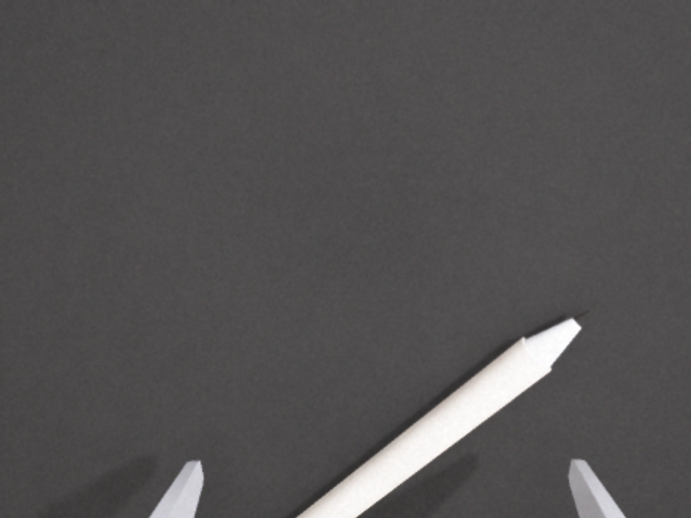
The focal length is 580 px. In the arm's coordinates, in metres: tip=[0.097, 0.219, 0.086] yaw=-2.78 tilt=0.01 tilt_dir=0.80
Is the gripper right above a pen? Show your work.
Pen: at (421, 444)
Where the gripper would land: (384, 406)
Error right in the image ≈ 0.009 m
Error up in the image ≈ -0.004 m
Image right, in the arm's axes = (cos(yaw), sin(yaw)) = (cos(-2.78), sin(-2.78)) = (-0.935, -0.354)
Image up, in the arm's axes = (-sin(yaw), cos(yaw)) = (0.354, -0.935)
Move = error right × image right + error up × image up = 0.009 × (-0.935, -0.354) + (-0.004) × (0.354, -0.935) = (-0.010, 0.001) m
Target = tip + move = (0.097, 0.219) + (-0.010, 0.001) = (0.087, 0.220) m
Length of the move = √((-0.010)² + 0.001²) = 0.010 m
Lined up (within 0.02 m)? 0.010 < 0.02, so yes
